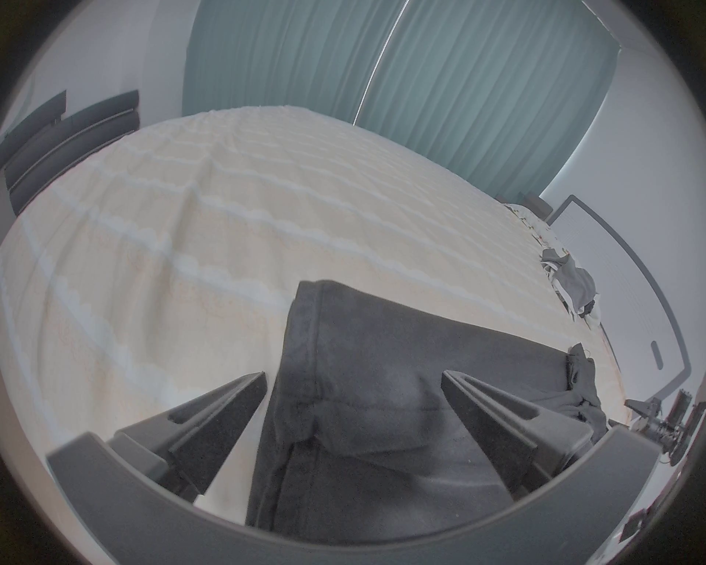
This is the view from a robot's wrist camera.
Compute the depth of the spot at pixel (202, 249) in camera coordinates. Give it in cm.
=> 11.9 centimetres
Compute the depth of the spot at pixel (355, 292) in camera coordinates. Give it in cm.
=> 13.7 centimetres
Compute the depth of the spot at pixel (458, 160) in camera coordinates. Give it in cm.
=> 119.5 centimetres
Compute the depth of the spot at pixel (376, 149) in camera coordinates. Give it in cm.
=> 55.5 centimetres
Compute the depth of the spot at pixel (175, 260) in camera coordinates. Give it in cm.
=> 10.3 centimetres
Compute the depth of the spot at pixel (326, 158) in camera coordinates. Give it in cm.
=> 32.0 centimetres
